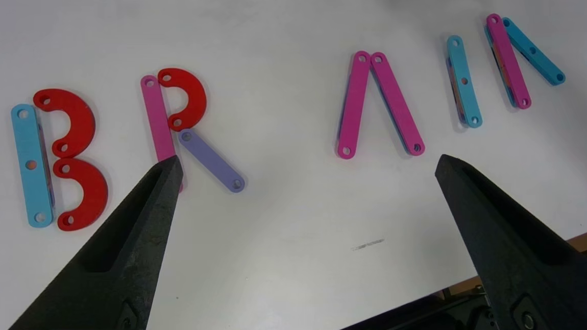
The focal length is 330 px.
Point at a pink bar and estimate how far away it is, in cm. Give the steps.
Location: (402, 118)
Edges: (374, 53), (418, 155)
Span in pixels = sqrt((418 - 374)**2 + (155 - 53)**2) = 111 px
Physical span ~ 13.2 cm
Depth = focal length * physical span / span in pixels = 330 * 13.2 / 111 = 39.2 cm
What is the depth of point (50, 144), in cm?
32.4
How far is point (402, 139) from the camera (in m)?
0.387
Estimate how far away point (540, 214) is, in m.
0.405
